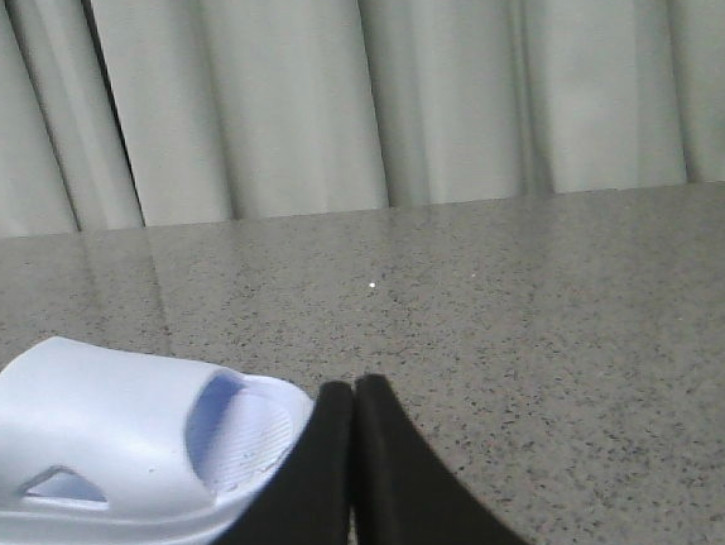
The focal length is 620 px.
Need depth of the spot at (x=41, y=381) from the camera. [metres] 0.244 metres
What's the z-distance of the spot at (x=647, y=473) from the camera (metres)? 0.244 metres
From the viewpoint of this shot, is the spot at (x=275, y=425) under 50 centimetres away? yes
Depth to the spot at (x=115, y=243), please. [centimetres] 61.0 centimetres
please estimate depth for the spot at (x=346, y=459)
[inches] 3.4 inches
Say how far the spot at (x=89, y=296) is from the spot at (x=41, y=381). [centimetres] 25.8 centimetres
